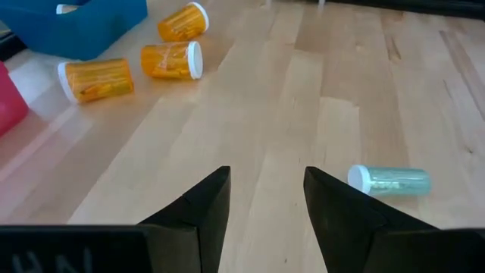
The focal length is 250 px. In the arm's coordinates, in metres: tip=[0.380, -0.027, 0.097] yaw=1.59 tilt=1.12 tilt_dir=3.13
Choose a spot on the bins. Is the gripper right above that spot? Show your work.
Bins: pixel (83, 30)
Going straight down, the gripper lands at: (249, 261)
Error right in the picture ≈ -0.218 m
Error up in the picture ≈ 0.260 m
Picture right, in the arm's axes = (cos(yaw), sin(yaw)) = (cos(1.59), sin(1.59)) = (-0.019, 1.000)
Picture up, in the arm's axes = (-sin(yaw), cos(yaw)) = (-1.000, -0.019)
Move = error right × picture right + error up × picture up = -0.218 × (-0.019, 1.000) + 0.260 × (-1.000, -0.019) = (-0.256, -0.223) m
Goal = tip + move = (0.380, -0.027) + (-0.256, -0.223) = (0.124, -0.250) m
Length of the move = √((-0.256)² + (-0.223)²) = 0.340 m
Lined up (within 0.02 m)? 0.340 ≥ 0.02, so no
